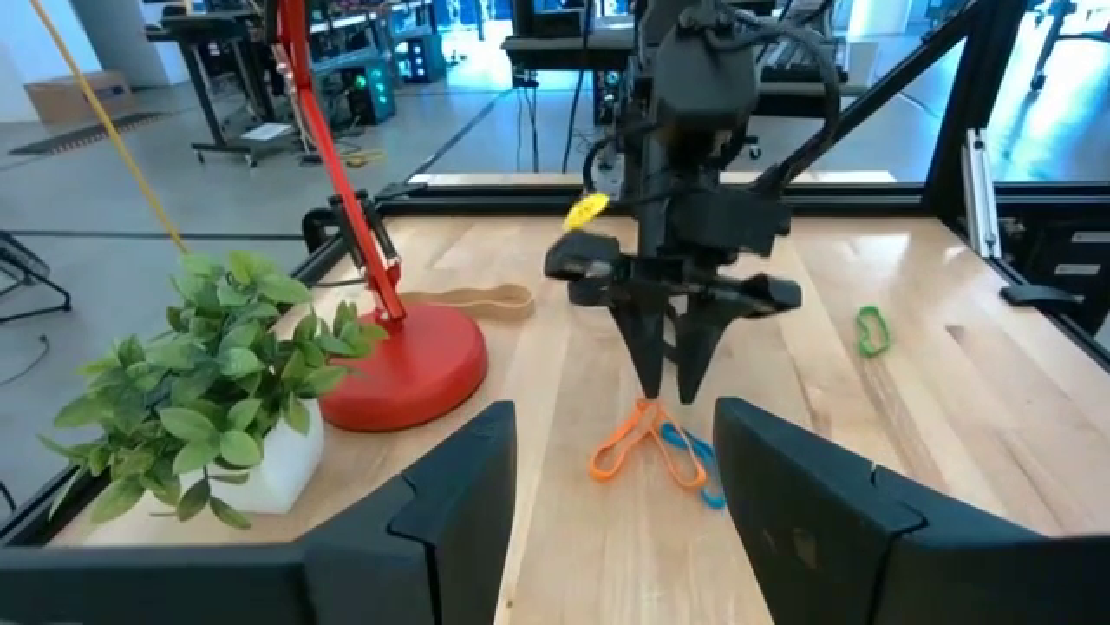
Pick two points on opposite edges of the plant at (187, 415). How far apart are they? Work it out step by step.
Real size: about 14.2 cm
Edge pixels: (115, 516), (287, 276)
Size in pixels = sqrt((287 - 115)^2 + (516 - 276)^2) = 295 px
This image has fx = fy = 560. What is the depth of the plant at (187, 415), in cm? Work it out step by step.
Distance from the camera = focal length * real size / size in pixels = 560 * 14.2 / 295 = 27.0 cm
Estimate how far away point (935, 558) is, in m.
0.052
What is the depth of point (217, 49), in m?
4.562
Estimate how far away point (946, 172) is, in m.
0.661
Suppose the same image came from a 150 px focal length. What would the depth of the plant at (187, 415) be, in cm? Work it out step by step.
Distance from the camera = focal length * real size / size in pixels = 150 * 14.2 / 295 = 7.2 cm
